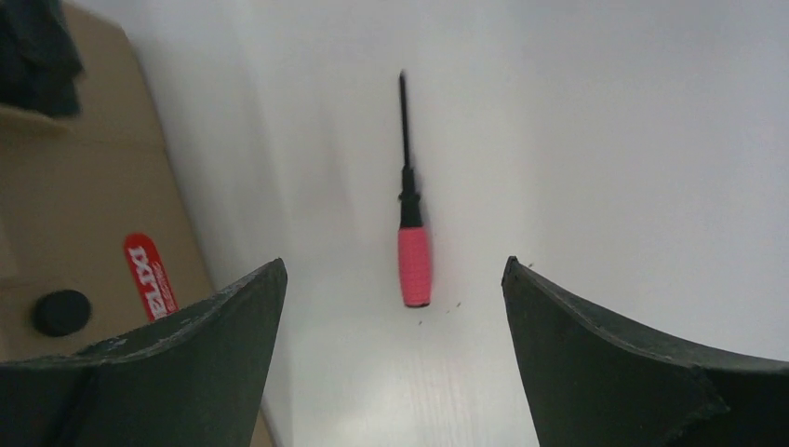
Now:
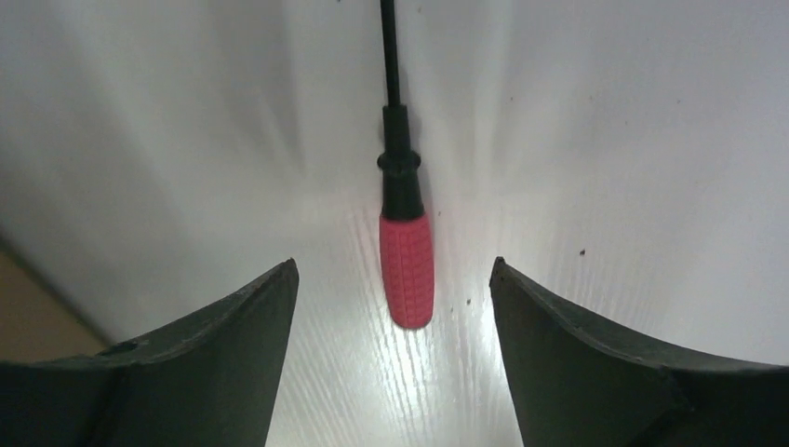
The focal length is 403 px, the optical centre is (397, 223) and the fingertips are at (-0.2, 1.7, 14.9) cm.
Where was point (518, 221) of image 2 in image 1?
[497, 239]
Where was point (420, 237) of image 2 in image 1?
[420, 239]
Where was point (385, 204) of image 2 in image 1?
[402, 220]
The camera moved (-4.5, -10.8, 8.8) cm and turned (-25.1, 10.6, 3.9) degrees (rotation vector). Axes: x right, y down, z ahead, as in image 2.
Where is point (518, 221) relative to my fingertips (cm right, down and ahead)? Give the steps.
Same point in image 1: (497, 239)
Lens distortion: small
Without the rotation = (497, 239) rotated by (25.1, -10.6, -3.9) degrees = (419, 50)
Disparity in y = 50 - 221 = -171 px
Pixels from centre = 50 - 223 = -173 px
Depth = (focal length * move down - pixels from centre * move ahead) / disparity = (403 * (-10.8) - (-173) * 8.8) / (-171) = (-4352.4 - (-1522.4)) / (-171) = -2830 / (-171) = 16.5 cm
Right of the camera = (x - centre x) * depth / focal length = (518 - 397) * 16.5 / 403 = 5.0 cm
Down from the camera = (y - centre y) * depth / focal length = (221 - 223) * 16.5 / 403 = -0.1 cm
Offset = (right, down, depth) - fingertips = (5.0, -0.1, 16.5) - (-0.2, 1.7, 14.9) = (5.2, -1.8, 1.6) cm
Would the fingertips close on that exact spot? no
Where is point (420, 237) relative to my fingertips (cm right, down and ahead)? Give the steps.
Same point in image 1: (420, 239)
Lens distortion: small
Without the rotation = (420, 239) rotated by (25.1, -10.6, -3.9) degrees = (337, 53)
Disparity in y = 53 - 237 = -184 px
Pixels from centre = 53 - 223 = -170 px
Depth = (focal length * move down - pixels from centre * move ahead) / disparity = (403 * (-10.8) - (-170) * 8.8) / (-184) = (-4352.4 - (-1496)) / (-184) = -2856.4 / (-184) = 15.5 cm
Right of the camera = (x - centre x) * depth / focal length = (420 - 397) * 15.5 / 403 = 0.9 cm
Down from the camera = (y - centre y) * depth / focal length = (237 - 223) * 15.5 / 403 = 0.5 cm
Offset = (right, down, depth) - fingertips = (0.9, 0.5, 15.5) - (-0.2, 1.7, 14.9) = (1.1, -1.2, 0.6) cm
Would the fingertips close on that exact spot? maybe
